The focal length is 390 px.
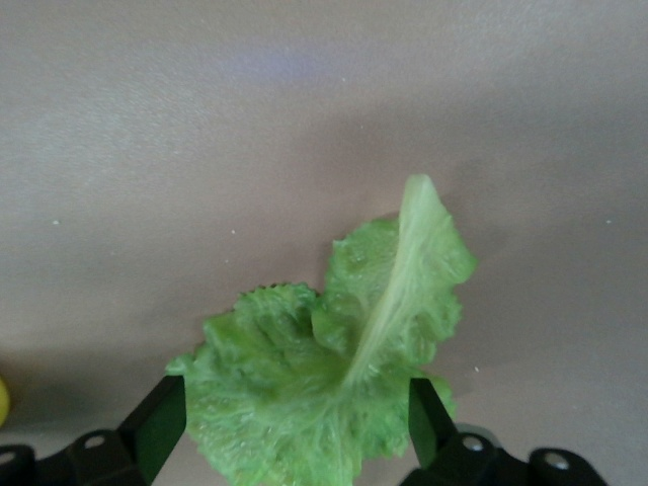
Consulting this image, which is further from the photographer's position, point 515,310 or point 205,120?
point 515,310

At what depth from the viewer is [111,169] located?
0.510ft

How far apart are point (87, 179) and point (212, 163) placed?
5.2 cm

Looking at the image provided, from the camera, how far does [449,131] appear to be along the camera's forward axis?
0.150 metres

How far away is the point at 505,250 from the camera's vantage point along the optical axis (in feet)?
0.535

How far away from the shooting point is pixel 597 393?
18.3 cm

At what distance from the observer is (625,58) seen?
14.2 centimetres

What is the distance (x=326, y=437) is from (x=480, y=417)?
76mm

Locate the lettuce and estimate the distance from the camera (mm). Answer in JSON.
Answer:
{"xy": [334, 375], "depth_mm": 160}

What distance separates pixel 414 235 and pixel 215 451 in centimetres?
14.2

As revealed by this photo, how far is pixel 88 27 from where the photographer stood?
14.1 cm

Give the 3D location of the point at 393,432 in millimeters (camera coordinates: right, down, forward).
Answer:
(31, 89, 184)

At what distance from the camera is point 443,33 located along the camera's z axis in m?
0.140

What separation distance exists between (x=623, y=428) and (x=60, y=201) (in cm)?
27.7

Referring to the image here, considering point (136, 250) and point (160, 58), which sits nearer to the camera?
point (160, 58)

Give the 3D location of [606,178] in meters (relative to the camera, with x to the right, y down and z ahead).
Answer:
(0.111, -0.026, 0.154)

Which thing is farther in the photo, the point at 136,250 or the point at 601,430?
the point at 601,430

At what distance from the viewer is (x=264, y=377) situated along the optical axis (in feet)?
0.524
